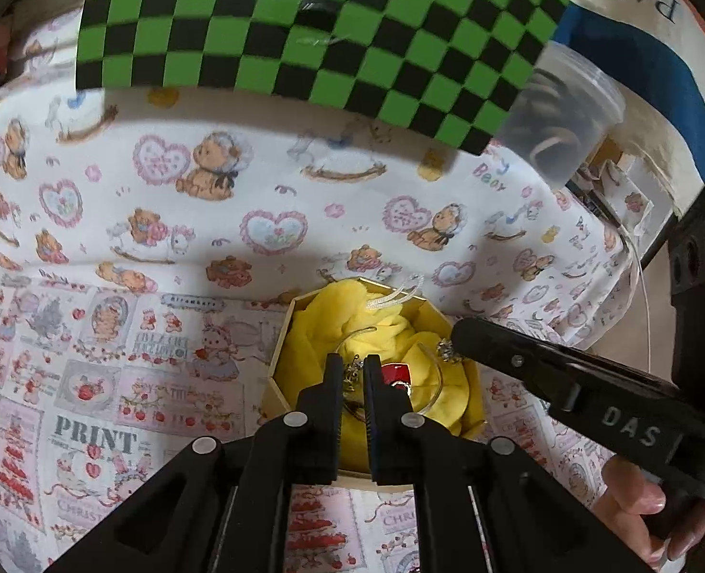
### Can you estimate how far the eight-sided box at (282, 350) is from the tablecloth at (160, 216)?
~9.4 centimetres

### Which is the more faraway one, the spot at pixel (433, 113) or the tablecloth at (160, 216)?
the tablecloth at (160, 216)

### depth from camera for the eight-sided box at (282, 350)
~13.7 centimetres

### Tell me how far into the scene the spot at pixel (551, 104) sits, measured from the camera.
~14.4 centimetres

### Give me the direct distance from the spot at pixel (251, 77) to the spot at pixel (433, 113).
~6.8 centimetres

